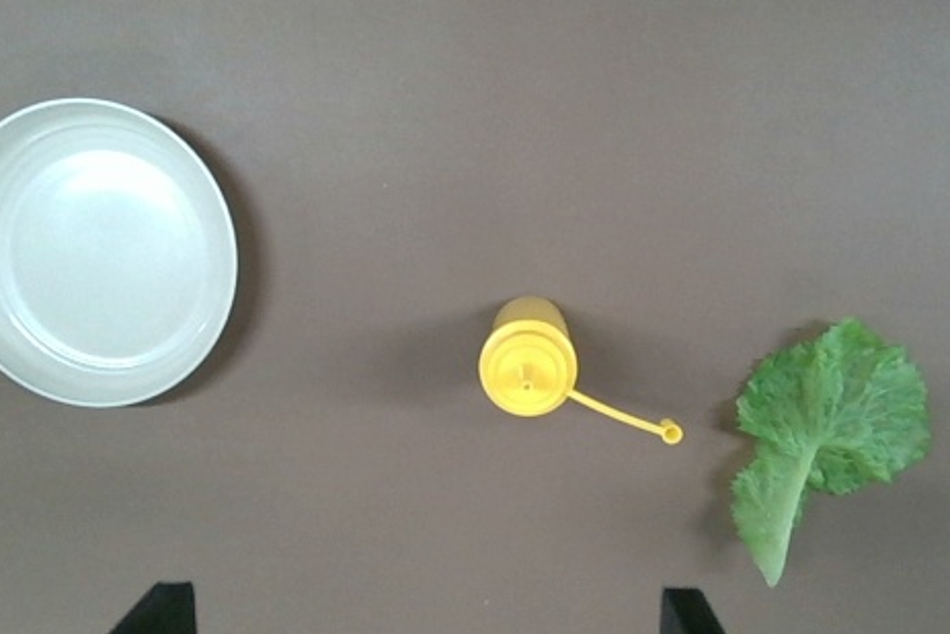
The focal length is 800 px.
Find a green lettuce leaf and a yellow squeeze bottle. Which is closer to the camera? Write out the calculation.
Green lettuce leaf: pixel (836, 415), depth ~ 49.5 cm
Yellow squeeze bottle: pixel (530, 360), depth ~ 37.0 cm
Compare the depths: 37.0 < 49.5
Closer: yellow squeeze bottle
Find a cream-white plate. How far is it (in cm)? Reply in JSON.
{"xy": [87, 241], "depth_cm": 52.6}
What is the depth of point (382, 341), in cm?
52.9
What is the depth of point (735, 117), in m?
0.49
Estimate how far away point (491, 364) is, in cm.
37.5
